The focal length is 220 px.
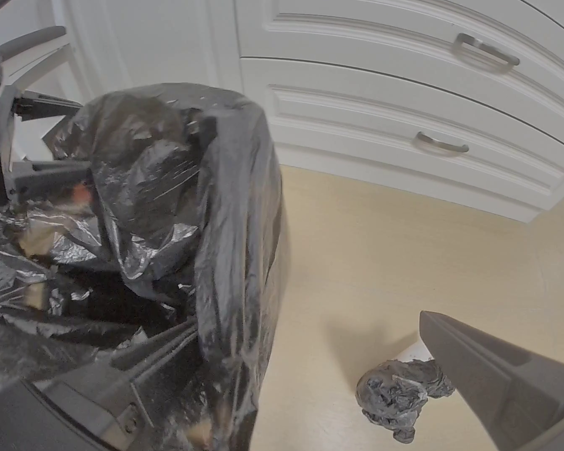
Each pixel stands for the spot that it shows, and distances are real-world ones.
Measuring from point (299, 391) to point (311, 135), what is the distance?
463mm

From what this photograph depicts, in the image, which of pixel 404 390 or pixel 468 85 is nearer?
pixel 404 390

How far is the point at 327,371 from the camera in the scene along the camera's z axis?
0.30 metres

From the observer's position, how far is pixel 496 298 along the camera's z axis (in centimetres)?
31.0

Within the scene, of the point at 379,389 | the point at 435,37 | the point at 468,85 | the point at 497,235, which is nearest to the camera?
the point at 379,389

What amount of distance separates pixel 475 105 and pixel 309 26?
305mm

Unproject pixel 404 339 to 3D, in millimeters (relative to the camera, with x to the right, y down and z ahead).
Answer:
(199, 197, 308)

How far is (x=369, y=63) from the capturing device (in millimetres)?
267

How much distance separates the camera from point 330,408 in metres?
0.27

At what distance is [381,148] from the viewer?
1.274ft

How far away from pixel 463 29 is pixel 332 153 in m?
0.34

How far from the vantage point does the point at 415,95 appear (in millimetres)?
277

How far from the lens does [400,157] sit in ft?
1.28

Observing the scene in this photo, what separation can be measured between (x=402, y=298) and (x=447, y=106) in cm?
35.1

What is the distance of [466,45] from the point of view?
0.18 m

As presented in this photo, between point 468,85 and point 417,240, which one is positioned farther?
point 417,240

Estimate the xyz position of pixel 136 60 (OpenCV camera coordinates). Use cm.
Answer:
(-36.0, -37.1, 37.9)

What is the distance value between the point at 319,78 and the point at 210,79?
228 millimetres

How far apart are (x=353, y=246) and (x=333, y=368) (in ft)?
0.73

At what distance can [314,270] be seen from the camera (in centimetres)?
39.0

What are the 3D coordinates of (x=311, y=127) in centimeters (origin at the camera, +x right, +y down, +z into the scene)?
(5.7, -19.9, 41.0)

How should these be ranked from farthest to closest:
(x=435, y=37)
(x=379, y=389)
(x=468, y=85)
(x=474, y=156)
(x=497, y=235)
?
(x=497, y=235) → (x=474, y=156) → (x=468, y=85) → (x=435, y=37) → (x=379, y=389)

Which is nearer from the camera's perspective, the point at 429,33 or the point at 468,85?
the point at 429,33
